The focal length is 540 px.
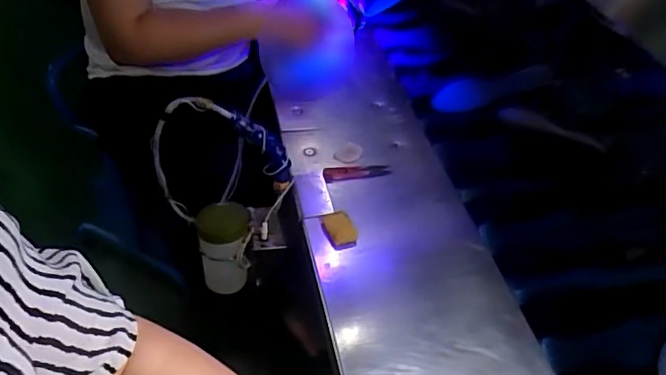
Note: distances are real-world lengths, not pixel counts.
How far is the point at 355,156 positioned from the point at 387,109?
0.14 meters

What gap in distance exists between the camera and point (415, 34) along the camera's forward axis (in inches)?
45.87

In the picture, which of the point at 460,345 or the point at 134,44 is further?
the point at 134,44

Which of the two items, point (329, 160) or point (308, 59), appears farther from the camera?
point (308, 59)

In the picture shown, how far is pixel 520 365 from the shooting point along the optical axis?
0.61m

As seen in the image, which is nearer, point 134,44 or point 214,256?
point 214,256

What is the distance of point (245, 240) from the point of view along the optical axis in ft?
2.53

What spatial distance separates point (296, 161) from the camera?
0.83 metres

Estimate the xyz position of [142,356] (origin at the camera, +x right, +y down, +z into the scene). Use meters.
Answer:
(-0.115, 0.102, 0.317)

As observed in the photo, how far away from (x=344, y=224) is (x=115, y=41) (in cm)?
52.7

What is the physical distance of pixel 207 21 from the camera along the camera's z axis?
88.8 centimetres

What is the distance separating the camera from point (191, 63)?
0.96 m

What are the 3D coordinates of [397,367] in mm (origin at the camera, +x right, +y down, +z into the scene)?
(70, 197, 590)

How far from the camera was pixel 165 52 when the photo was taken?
2.977ft

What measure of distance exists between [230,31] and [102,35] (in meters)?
0.23

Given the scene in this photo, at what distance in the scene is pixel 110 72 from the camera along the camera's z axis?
3.323 ft

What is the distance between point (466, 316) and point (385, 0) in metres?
0.86

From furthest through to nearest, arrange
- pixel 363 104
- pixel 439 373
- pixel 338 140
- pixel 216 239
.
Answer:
1. pixel 363 104
2. pixel 338 140
3. pixel 216 239
4. pixel 439 373

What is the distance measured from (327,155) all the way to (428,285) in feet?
0.85

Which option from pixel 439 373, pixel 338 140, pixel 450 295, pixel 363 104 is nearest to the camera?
pixel 439 373

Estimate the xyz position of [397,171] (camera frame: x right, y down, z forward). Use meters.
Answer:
(0.098, -0.025, 0.830)

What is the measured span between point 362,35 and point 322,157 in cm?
41.8

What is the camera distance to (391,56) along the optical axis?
1159mm
